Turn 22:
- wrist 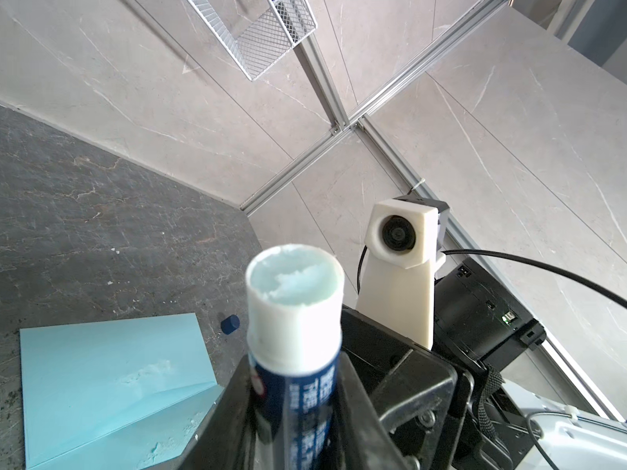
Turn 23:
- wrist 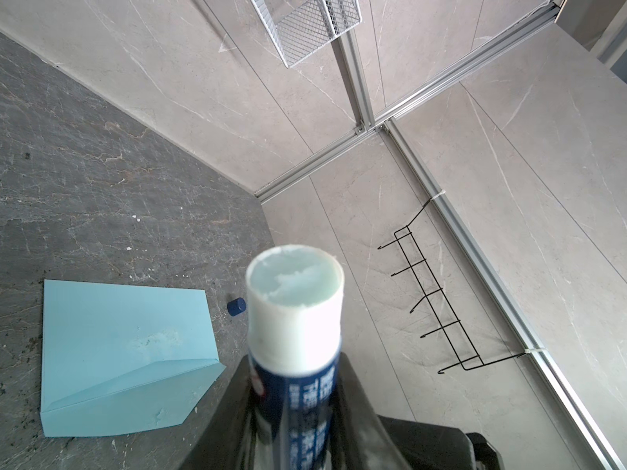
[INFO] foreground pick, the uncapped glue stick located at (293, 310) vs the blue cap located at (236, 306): the uncapped glue stick
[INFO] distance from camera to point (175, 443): 0.30 m
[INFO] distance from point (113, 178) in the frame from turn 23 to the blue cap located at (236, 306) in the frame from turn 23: 0.28 m
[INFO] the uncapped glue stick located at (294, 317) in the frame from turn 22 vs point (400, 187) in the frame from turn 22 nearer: the uncapped glue stick located at (294, 317) in the frame from turn 22
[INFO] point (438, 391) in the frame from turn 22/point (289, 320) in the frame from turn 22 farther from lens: point (438, 391) in the frame from turn 22
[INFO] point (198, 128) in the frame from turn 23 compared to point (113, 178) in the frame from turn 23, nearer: point (113, 178) in the frame from turn 23
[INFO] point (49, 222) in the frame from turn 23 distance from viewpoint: 0.26 m
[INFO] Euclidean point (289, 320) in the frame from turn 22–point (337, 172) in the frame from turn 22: 0.81 m
